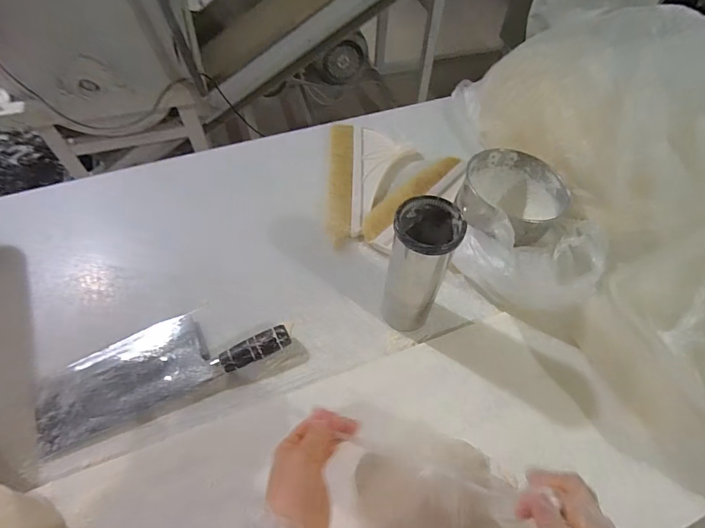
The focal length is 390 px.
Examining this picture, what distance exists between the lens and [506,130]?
2.371 ft

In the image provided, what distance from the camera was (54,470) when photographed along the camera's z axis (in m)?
0.450

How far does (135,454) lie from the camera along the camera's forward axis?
45.5 centimetres

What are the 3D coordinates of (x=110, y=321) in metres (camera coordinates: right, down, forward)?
(-0.335, 0.082, 0.556)

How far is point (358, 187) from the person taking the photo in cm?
69.5

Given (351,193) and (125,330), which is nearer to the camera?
(125,330)

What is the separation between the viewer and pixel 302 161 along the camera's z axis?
711mm

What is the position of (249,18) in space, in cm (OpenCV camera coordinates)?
(-32.2, -77.1, 129.8)

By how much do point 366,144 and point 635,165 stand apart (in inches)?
17.34

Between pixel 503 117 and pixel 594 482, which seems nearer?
pixel 594 482

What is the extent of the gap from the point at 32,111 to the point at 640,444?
5.200 ft

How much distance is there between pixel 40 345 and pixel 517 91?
0.838 metres

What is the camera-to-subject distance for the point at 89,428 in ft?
1.543

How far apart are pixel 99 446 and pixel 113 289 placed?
0.224m

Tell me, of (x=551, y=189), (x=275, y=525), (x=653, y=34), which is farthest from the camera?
(x=653, y=34)

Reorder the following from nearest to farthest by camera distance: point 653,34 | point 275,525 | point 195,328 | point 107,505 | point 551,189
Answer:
point 275,525 → point 107,505 → point 195,328 → point 551,189 → point 653,34

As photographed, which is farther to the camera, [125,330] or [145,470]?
[125,330]

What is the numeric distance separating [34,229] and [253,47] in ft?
3.179

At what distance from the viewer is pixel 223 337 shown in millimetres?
544

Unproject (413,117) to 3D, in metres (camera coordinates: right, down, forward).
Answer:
(0.128, -0.303, 0.830)

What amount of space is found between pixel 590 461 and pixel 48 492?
61.6 cm

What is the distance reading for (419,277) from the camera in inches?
18.03

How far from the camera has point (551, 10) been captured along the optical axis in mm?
1320
